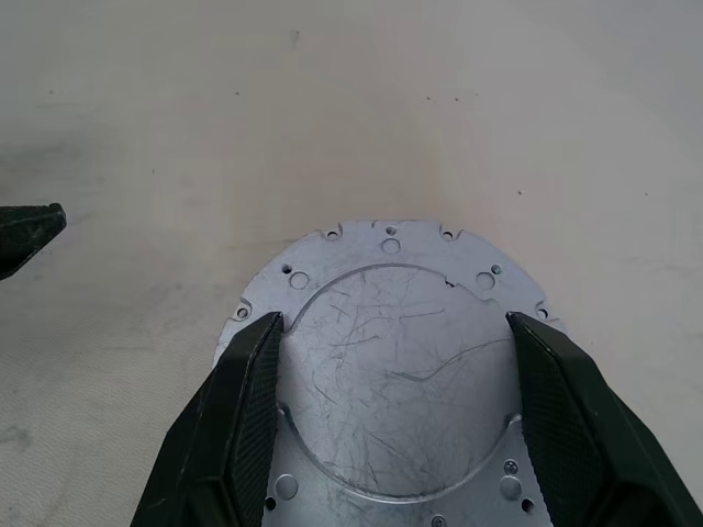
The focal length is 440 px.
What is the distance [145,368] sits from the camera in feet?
0.418

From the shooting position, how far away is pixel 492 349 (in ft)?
0.327

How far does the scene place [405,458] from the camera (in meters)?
0.089

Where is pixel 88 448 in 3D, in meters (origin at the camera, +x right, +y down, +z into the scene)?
(-0.072, 0.053, 0.117)

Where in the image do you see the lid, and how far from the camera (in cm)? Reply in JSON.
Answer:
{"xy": [401, 374], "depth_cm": 9.6}

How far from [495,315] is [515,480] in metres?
0.036

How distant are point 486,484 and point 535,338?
32 millimetres

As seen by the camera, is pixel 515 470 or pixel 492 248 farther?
pixel 492 248

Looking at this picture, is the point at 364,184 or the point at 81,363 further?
the point at 364,184

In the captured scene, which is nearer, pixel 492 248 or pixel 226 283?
pixel 492 248

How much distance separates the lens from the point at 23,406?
0.120 metres

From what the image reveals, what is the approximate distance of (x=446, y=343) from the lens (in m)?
0.100

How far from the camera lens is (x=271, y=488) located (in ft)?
0.289

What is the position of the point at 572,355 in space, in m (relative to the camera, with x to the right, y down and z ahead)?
(0.043, 0.018, 0.079)

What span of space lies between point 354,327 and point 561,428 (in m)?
0.047

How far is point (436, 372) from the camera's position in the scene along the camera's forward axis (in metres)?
0.097

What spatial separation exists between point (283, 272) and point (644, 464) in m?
0.083

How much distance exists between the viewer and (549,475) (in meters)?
0.076
